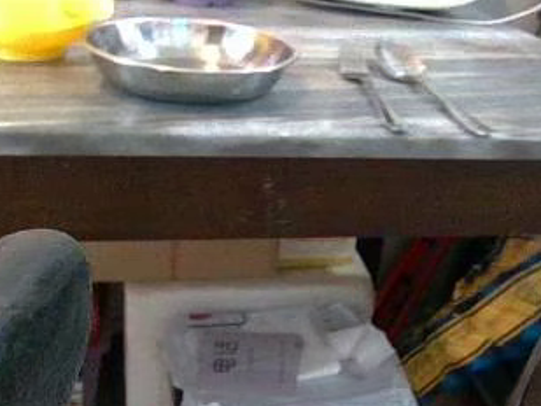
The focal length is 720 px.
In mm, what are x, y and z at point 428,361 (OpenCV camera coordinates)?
(244, 246, 1096)

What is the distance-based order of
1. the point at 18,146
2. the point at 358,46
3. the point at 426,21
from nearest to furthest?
the point at 18,146, the point at 358,46, the point at 426,21

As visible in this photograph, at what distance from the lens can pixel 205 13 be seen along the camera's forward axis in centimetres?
79.7

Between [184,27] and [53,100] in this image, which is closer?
[53,100]

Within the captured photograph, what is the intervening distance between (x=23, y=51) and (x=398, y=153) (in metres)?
0.293

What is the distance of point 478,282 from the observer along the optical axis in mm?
1017

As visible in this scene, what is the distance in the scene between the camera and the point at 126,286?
1.039m

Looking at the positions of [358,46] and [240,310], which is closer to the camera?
[358,46]

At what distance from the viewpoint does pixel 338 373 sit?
95.8 cm

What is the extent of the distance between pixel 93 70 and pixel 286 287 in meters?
0.594

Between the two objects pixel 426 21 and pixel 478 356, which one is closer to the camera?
pixel 426 21

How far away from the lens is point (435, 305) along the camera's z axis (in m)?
1.272

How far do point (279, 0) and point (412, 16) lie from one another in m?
0.165

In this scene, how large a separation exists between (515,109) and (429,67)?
117mm

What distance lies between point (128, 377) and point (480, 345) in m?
0.533

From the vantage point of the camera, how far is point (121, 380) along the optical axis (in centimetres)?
116.7

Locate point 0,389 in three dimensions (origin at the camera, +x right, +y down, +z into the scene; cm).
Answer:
(-2.6, 1.8, 6.9)

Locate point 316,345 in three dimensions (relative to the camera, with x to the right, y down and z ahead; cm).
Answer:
(6.4, 20.1, 99.6)

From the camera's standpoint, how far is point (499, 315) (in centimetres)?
98.3

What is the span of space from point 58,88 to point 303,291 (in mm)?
637

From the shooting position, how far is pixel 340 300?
1.097 metres

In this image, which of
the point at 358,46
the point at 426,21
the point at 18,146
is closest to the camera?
the point at 18,146

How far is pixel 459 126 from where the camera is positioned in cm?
51.8
